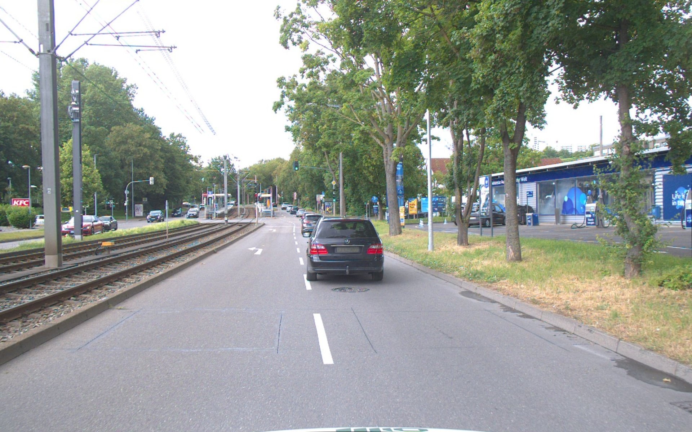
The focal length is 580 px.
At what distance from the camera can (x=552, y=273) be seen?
11.8 m

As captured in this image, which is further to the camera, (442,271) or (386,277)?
(442,271)

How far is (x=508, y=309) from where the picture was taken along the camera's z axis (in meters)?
9.47

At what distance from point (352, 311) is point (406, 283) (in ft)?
12.6

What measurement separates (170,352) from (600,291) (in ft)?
22.0

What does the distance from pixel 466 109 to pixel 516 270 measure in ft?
25.9

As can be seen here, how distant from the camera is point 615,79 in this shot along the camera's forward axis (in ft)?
32.4

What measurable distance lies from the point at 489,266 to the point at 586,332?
6.02m

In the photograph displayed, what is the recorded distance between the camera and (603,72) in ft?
34.2

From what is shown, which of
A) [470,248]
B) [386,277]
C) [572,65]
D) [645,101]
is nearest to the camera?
[645,101]

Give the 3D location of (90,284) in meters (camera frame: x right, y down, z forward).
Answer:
(-5.64, 1.48, 12.57)

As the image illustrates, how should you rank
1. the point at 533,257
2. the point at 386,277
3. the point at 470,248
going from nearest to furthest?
the point at 386,277 < the point at 533,257 < the point at 470,248

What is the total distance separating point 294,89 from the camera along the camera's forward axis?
108 ft

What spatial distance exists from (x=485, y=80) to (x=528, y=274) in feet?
12.4

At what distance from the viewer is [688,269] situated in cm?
901

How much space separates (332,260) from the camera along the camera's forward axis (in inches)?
484

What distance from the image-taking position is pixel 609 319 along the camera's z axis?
7.40m

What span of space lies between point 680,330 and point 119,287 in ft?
32.2

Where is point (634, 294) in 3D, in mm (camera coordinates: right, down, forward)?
(4192, 1160, 8636)

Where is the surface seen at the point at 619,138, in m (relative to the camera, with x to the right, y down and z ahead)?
(4.63, -1.23, 10.07)

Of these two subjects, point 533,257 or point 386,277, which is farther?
point 533,257

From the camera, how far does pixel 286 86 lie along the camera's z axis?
1292 inches

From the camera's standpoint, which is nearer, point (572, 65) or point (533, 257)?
point (572, 65)
